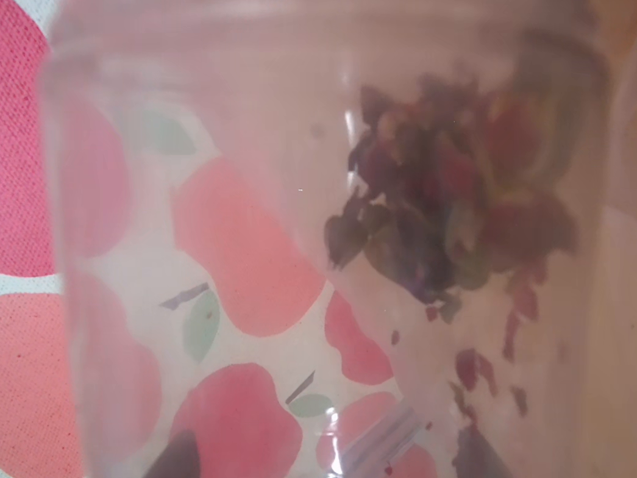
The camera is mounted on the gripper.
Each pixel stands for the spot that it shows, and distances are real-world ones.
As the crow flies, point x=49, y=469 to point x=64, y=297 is 156 millimeters.
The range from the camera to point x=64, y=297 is 317 millimeters.
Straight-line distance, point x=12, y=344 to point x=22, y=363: 17 millimeters.
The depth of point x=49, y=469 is 366 millimeters.
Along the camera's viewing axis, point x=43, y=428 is 351 millimeters out.
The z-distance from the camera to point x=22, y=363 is 325 millimeters.
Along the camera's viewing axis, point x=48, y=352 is 330 millimeters out.
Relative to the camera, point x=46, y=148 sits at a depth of 274 millimeters.
